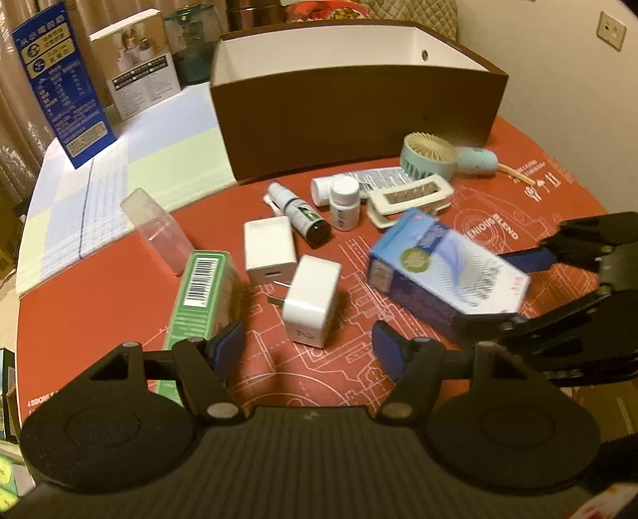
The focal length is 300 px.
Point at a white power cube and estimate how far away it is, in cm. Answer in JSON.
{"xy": [269, 244], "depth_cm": 24.2}
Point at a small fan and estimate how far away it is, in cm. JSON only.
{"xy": [426, 155], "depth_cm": 27.8}
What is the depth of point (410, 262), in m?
0.20
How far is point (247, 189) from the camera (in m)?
0.32
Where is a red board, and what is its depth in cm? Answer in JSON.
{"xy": [114, 298], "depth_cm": 24.4}
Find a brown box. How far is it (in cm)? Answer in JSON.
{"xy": [311, 94], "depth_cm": 24.8}
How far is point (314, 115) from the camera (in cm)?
26.9
